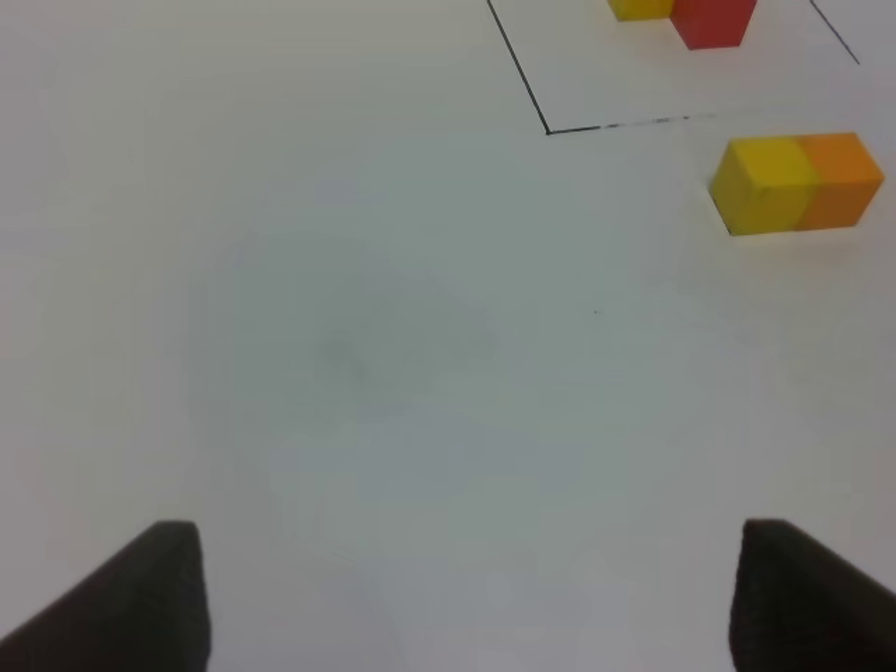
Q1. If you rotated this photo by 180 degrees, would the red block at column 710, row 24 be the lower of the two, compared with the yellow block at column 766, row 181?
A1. Yes

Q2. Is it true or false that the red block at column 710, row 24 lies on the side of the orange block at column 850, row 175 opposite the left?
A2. False

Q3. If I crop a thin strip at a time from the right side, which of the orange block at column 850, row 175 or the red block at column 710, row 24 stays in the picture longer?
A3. The red block

